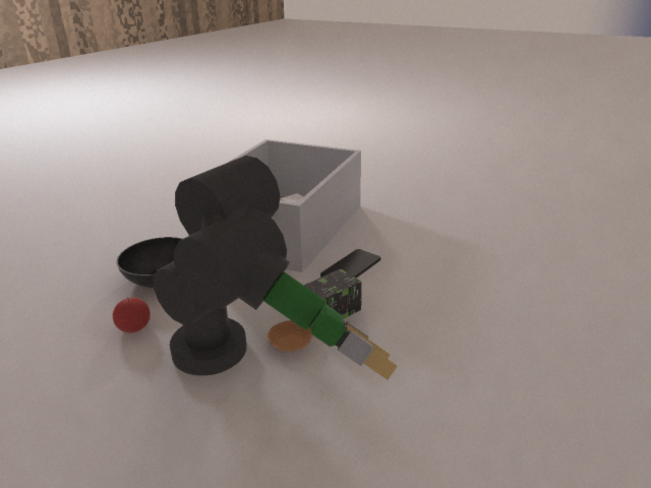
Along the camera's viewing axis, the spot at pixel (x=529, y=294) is 117 cm out.
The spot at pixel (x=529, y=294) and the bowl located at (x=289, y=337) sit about 53 cm from each other.
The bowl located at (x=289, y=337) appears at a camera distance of 104 cm.
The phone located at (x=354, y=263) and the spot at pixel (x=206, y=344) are 44 cm apart.
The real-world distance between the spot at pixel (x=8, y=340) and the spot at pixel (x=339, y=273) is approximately 66 cm.
